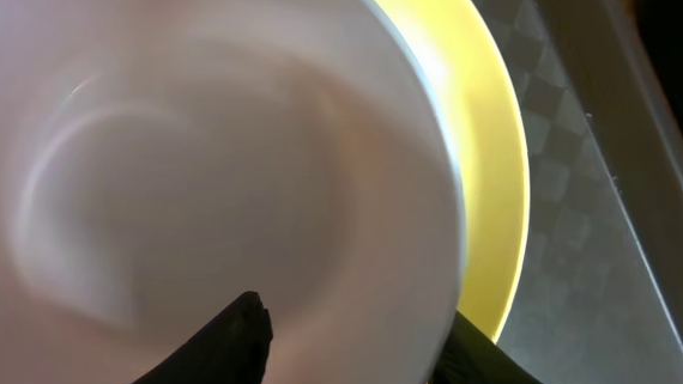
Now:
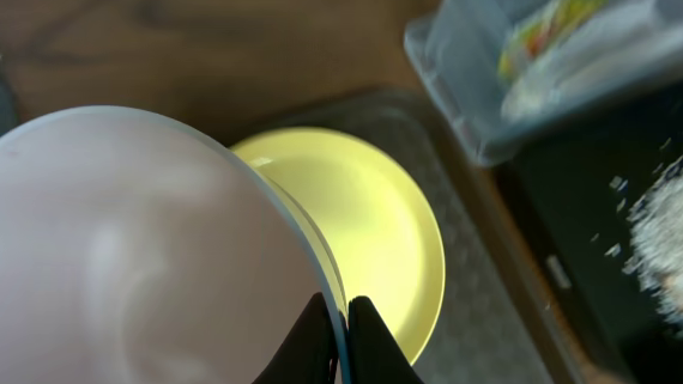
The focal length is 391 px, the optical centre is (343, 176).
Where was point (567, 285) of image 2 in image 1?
out of view
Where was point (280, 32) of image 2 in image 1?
out of view
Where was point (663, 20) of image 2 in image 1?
out of view
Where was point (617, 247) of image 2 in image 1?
out of view
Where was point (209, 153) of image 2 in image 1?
moved
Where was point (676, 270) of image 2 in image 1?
out of view
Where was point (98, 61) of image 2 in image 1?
out of view
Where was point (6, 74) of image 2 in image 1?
out of view
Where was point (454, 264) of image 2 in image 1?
[543, 200]
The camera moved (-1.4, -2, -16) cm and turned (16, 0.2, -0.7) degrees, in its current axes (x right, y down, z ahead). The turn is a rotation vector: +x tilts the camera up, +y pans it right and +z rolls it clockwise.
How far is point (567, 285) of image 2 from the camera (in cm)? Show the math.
Match in image 1: out of view, so can't triangulate
Estimated depth ≈ 26.7 cm
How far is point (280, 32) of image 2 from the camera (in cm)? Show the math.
Match in image 1: out of view, so can't triangulate
Estimated depth ≈ 33.3 cm
